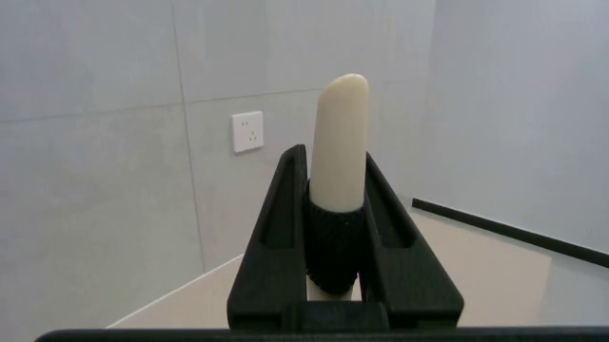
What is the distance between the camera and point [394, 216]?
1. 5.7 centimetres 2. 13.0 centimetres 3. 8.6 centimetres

3.

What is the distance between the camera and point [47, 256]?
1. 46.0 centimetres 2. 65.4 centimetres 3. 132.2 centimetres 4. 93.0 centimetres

1.

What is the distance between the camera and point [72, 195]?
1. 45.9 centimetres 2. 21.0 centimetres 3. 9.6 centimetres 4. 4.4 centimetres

1.

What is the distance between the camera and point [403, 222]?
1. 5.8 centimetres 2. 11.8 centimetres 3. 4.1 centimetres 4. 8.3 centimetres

4.

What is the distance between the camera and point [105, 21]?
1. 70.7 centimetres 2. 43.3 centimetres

2.

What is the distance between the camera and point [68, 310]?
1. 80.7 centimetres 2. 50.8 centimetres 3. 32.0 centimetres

2.

